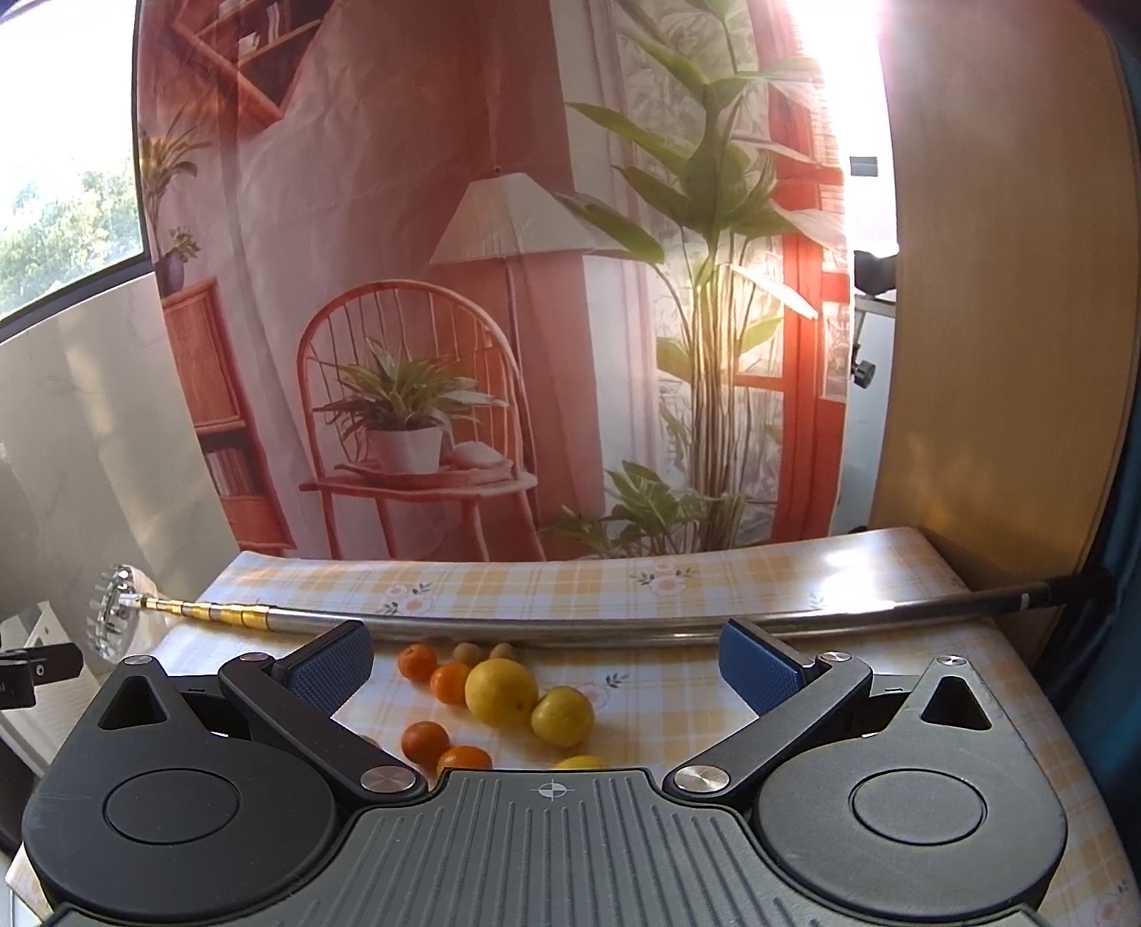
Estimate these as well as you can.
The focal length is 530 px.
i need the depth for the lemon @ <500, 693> 37 centimetres
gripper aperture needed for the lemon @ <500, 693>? 5 centimetres
